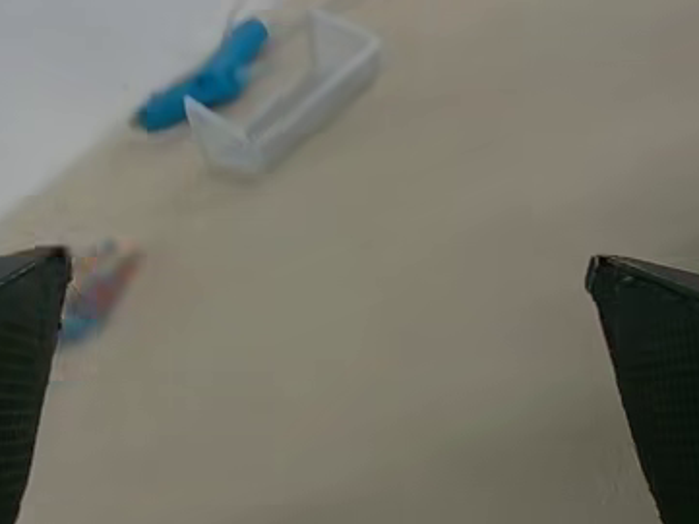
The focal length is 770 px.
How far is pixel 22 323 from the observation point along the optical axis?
0.262 feet

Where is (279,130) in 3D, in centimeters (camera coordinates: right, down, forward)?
(-4.3, -8.0, 46.0)

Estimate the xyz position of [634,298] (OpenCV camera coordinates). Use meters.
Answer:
(0.035, 0.004, 0.097)

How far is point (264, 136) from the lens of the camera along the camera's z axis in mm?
458

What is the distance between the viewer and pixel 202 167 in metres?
0.527

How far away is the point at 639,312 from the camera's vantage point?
0.314 ft

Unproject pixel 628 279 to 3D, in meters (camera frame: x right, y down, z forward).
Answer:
(0.035, 0.002, 0.099)

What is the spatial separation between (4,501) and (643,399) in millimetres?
74

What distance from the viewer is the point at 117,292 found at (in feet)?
1.520

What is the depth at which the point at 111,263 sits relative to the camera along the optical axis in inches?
19.24

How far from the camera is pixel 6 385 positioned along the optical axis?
0.244 ft

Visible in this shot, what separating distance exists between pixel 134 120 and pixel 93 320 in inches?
8.79

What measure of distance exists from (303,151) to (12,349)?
41.9cm

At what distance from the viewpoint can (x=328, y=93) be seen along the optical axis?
47.4cm

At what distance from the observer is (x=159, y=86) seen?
62.1cm
